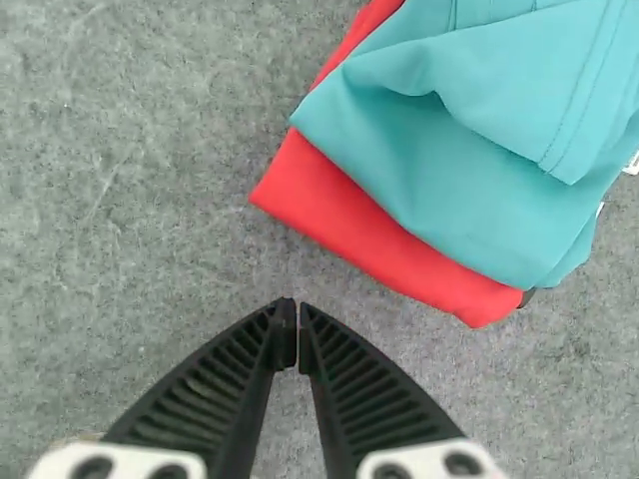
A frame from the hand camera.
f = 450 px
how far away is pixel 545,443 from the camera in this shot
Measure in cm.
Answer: Somewhere near 30.9 cm.
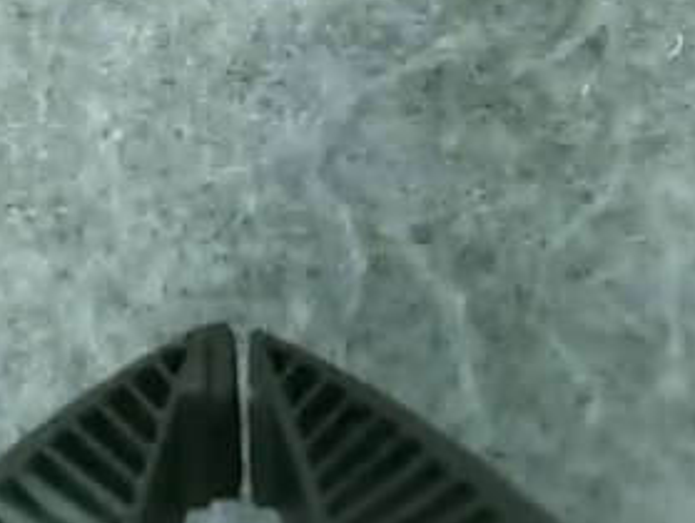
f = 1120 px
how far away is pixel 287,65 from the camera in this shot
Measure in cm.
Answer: Somewhere near 16.5 cm.
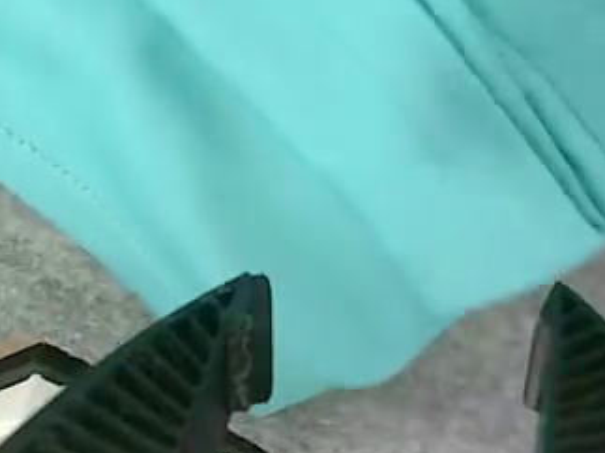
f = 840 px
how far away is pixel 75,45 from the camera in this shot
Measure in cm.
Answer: Somewhere near 15.9 cm.
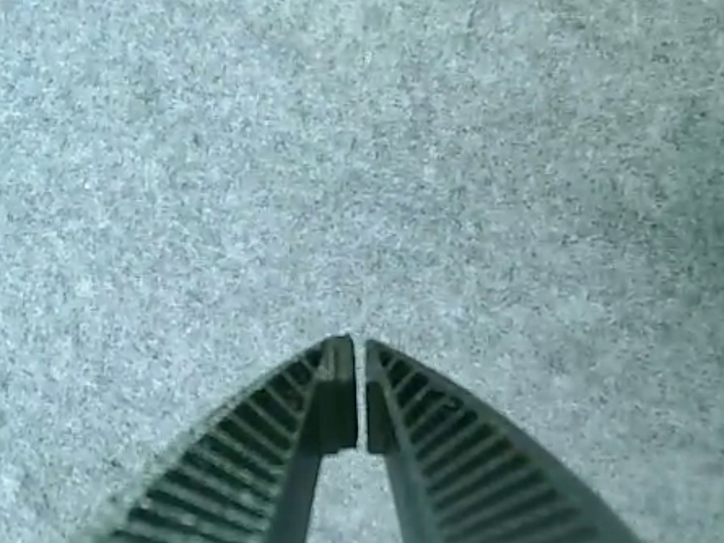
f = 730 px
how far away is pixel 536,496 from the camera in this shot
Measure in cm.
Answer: Somewhere near 9.2 cm.
